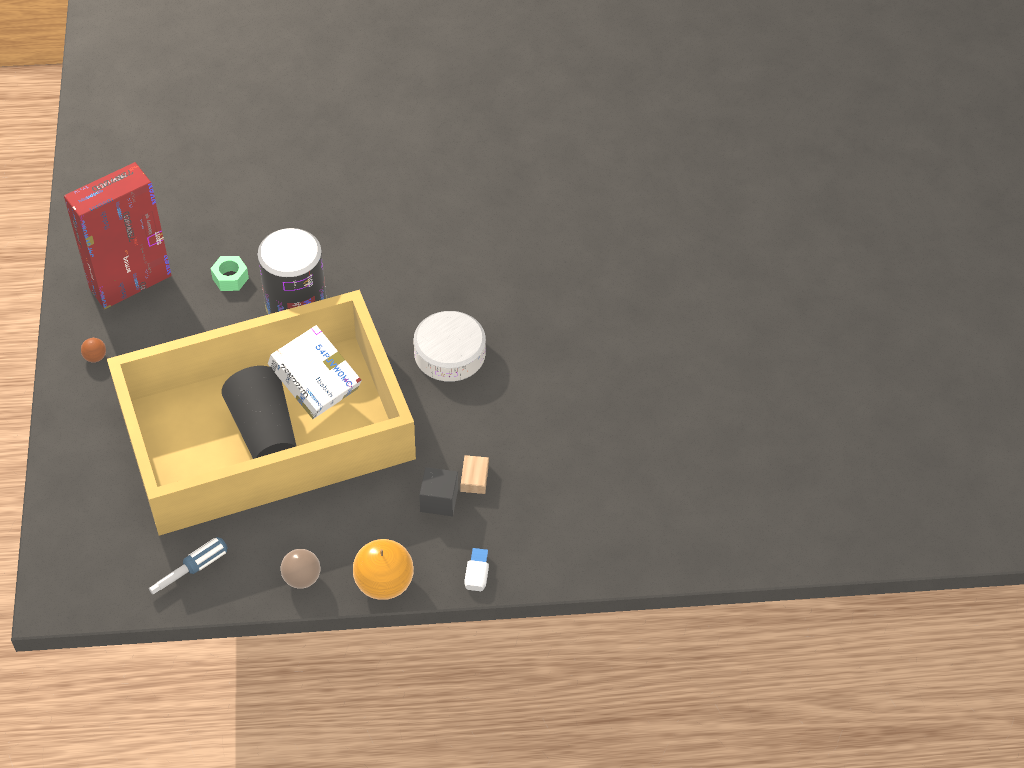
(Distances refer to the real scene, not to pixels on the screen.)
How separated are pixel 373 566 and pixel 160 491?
24.6 centimetres

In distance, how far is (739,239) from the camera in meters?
2.235

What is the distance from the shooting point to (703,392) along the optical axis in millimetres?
2094

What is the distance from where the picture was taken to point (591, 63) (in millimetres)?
2415

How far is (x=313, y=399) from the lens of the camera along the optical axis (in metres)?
1.999

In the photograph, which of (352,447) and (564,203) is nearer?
(352,447)

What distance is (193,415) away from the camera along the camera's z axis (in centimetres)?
205.8

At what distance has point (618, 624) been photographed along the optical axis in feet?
8.877

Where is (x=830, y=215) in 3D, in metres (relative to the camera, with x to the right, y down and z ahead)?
(0.406, -0.215, 2.261)

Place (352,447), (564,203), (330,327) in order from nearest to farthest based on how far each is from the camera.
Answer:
(352,447) < (330,327) < (564,203)

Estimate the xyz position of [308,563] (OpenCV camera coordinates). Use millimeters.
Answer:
(-218, 192, 1903)

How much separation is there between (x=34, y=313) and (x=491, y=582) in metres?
1.396

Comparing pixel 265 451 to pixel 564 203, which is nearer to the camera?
pixel 265 451

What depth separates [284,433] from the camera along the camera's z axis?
77.87 inches

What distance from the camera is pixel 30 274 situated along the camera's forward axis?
3.087m

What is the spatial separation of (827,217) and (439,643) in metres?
0.897

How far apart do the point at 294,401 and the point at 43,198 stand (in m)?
1.312
